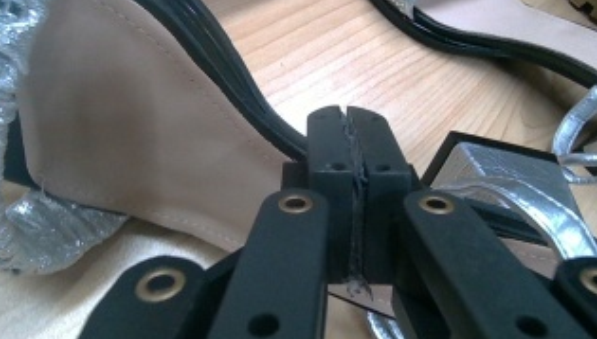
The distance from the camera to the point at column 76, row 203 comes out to 14 centimeters.
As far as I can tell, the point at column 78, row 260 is 14 centimeters from the camera.
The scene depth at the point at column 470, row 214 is 7 centimeters.
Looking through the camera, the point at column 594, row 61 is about 20 centimeters away.
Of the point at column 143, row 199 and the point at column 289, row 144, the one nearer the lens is the point at column 289, row 144.
